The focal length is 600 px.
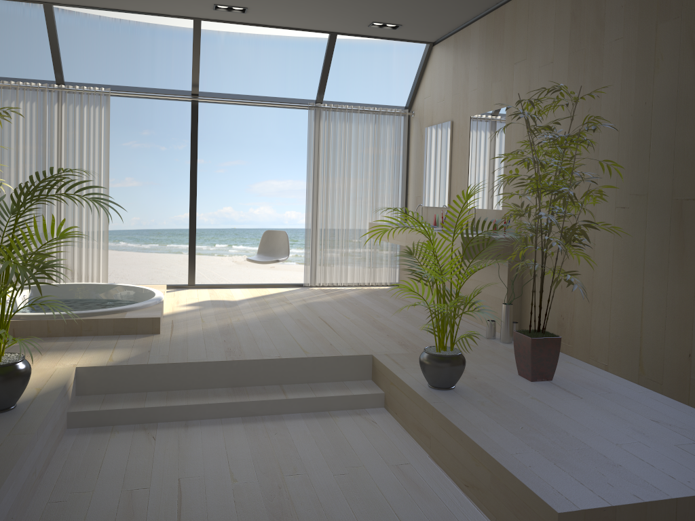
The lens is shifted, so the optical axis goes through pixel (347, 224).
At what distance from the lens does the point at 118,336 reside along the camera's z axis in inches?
170

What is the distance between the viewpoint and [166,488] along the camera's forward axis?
265cm

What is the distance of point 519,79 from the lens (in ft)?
15.9

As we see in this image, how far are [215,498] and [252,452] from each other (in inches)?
18.7

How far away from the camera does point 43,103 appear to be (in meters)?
6.05

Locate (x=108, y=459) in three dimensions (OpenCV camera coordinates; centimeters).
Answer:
(-116, 115, 293)

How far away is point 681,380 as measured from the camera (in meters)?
3.22

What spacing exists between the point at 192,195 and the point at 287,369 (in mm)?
3245

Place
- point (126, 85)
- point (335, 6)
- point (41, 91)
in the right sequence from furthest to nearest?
point (126, 85)
point (41, 91)
point (335, 6)

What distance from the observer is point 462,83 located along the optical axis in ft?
19.1

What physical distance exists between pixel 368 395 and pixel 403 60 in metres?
14.4

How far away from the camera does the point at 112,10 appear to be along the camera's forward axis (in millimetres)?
5645

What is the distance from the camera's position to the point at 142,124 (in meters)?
16.0

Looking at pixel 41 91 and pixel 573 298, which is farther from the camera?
pixel 41 91

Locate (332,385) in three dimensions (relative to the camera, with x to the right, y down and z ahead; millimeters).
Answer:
(-99, 1042, 3881)

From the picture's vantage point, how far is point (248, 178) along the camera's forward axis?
16.8 meters

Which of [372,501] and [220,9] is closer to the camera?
[372,501]

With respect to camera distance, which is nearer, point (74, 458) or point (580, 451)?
point (580, 451)

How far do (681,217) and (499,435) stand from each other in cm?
159

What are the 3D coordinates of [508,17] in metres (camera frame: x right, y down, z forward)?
(1.34, -1.73, 5.02)

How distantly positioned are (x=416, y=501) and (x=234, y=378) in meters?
1.57

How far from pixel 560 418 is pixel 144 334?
115 inches

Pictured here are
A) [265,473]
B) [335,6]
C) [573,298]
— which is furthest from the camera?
[335,6]
